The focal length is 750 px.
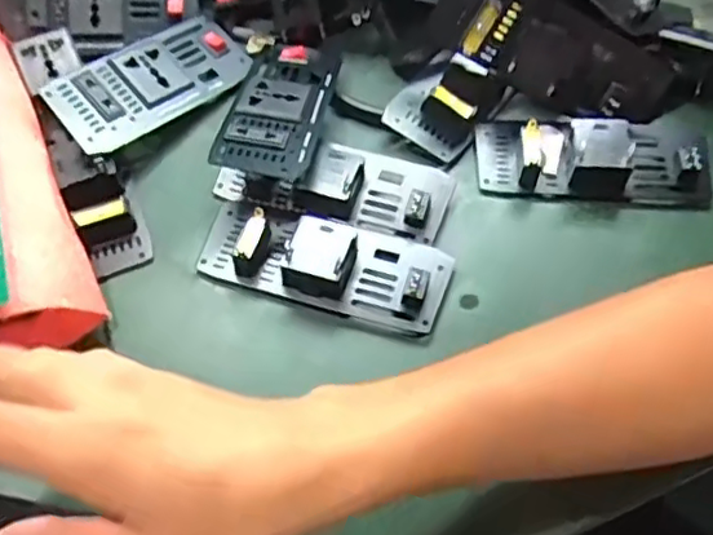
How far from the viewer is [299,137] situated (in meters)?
0.43

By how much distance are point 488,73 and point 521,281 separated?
0.14 meters

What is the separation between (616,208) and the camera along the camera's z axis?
0.46m

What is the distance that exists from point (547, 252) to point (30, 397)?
0.980 ft

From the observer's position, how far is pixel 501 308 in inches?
16.52

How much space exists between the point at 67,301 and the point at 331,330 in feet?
0.46

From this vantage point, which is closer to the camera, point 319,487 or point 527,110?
point 319,487

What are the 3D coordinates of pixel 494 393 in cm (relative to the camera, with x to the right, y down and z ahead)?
(5.4, 5.0, 29.7)

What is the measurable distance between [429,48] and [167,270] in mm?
229

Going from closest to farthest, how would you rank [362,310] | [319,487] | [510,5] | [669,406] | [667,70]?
[319,487], [669,406], [362,310], [510,5], [667,70]

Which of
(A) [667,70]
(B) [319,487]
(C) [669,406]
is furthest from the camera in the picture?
(A) [667,70]

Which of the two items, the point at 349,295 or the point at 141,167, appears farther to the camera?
the point at 141,167

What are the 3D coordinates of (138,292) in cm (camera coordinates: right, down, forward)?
(-12.4, 1.4, 42.5)

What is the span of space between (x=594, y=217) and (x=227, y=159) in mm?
223

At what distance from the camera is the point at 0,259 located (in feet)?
1.21

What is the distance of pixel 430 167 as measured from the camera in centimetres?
46.6

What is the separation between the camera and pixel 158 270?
1.416ft

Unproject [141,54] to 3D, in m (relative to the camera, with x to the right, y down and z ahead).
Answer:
(-0.138, -0.136, 0.475)

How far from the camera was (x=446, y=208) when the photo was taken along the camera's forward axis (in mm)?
455

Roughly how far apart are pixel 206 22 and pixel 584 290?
0.31 metres

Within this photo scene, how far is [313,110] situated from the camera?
0.46m

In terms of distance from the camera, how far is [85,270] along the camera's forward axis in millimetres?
407

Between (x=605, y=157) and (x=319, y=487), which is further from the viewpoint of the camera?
(x=605, y=157)
